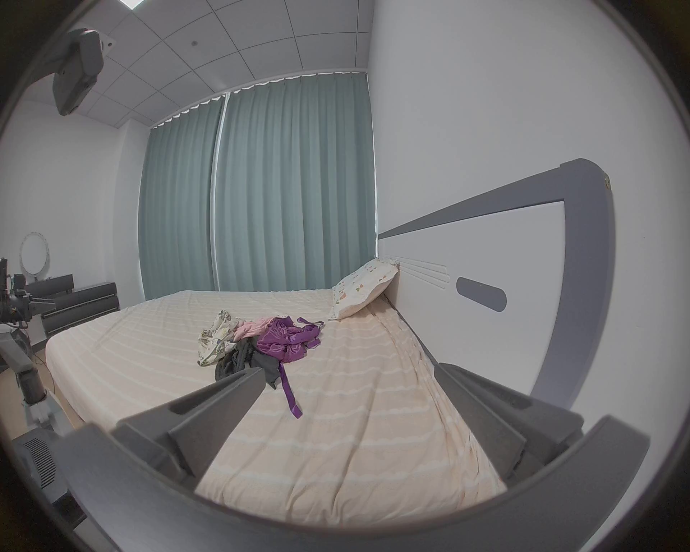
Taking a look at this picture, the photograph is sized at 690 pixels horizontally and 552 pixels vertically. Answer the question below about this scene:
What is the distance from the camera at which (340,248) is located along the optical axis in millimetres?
1904

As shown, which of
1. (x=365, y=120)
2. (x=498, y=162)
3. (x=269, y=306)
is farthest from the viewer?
(x=365, y=120)

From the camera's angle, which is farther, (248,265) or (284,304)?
(248,265)

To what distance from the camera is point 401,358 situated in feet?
1.81

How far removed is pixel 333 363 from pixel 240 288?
1793mm

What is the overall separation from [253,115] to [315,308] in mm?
2315

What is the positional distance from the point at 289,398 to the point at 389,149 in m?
1.36

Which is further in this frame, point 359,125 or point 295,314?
point 359,125

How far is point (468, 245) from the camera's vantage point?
1.145 feet

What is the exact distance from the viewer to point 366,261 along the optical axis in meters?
1.92

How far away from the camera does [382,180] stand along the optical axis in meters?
1.34

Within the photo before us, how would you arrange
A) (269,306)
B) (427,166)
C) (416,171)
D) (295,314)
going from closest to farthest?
(427,166), (416,171), (295,314), (269,306)

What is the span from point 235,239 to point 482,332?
218.5cm

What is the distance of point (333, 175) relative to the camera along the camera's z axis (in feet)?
5.72

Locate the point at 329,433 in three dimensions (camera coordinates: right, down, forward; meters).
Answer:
(-0.029, 0.312, 0.302)

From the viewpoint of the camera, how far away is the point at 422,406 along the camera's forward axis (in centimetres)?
35.3

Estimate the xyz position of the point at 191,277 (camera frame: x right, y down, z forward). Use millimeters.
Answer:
(-1909, 12, 1915)

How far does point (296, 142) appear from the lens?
1.68 meters

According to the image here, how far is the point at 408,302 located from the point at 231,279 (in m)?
1.94

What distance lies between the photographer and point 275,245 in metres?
1.86

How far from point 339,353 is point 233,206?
6.483 feet

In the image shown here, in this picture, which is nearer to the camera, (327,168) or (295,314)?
(295,314)

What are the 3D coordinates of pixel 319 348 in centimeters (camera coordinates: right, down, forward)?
(-8.9, 26.2, 64.5)
